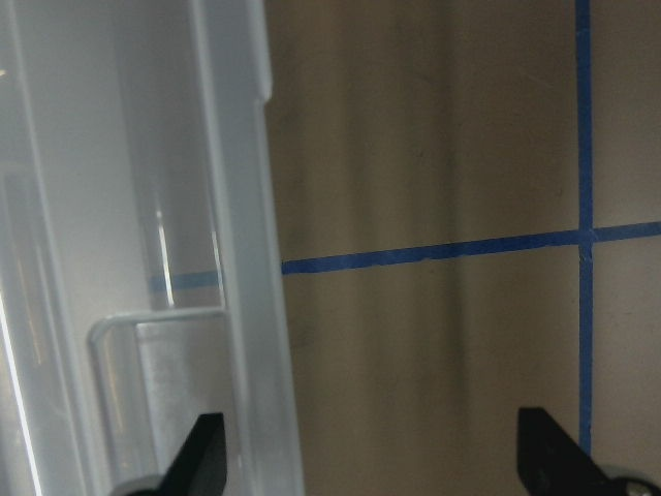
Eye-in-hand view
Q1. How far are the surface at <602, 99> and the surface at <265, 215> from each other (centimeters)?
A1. Approximately 23.7 cm.

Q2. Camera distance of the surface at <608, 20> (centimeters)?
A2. Approximately 31.2 cm.

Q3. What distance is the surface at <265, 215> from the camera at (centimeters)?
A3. Approximately 31.1 cm.

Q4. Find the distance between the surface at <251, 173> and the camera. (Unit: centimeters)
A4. Approximately 30.6 cm.

